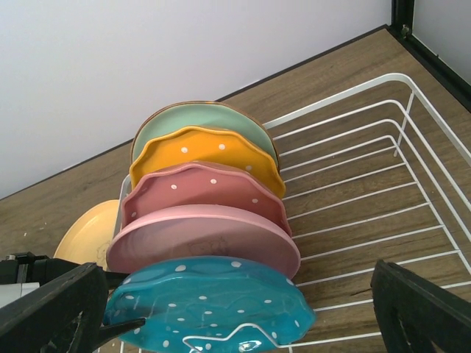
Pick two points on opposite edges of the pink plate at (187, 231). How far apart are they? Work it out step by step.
Actual size ~ 16.0 cm
Edges: (115, 237), (292, 242)
Size in pixels = sqrt((292 - 115)**2 + (242 - 237)**2) = 177 px
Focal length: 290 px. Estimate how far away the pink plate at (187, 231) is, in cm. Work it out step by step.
Distance = focal length * actual size / size in pixels = 290 * 16.0 / 177 = 26.2 cm
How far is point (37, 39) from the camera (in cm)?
52.6
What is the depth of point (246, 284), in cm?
22.0
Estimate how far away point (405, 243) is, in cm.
33.6
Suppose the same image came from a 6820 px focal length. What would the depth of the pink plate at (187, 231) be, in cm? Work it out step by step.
Distance = focal length * actual size / size in pixels = 6820 * 16.0 / 177 = 616.5 cm
